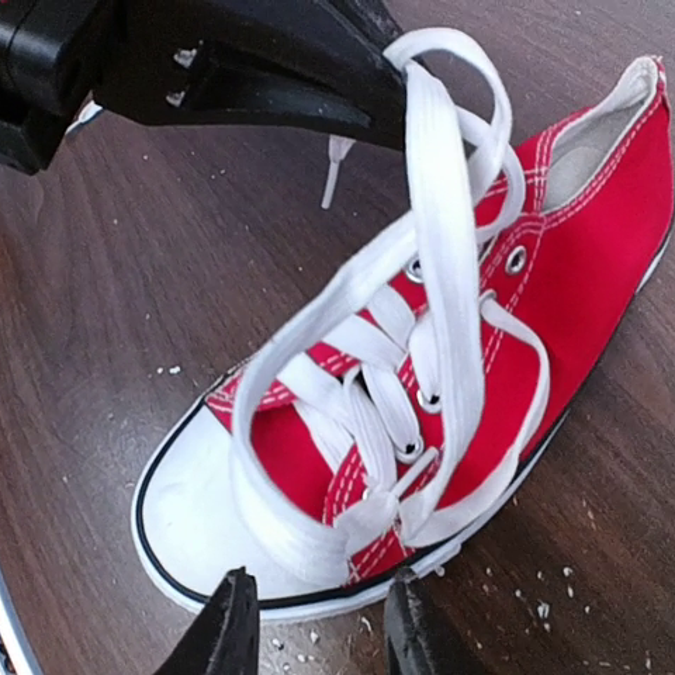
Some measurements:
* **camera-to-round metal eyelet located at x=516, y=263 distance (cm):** 13
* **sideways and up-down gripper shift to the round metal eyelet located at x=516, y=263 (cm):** 6 to the right, 5 up
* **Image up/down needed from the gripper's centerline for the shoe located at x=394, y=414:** up
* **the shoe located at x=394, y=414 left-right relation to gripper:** right
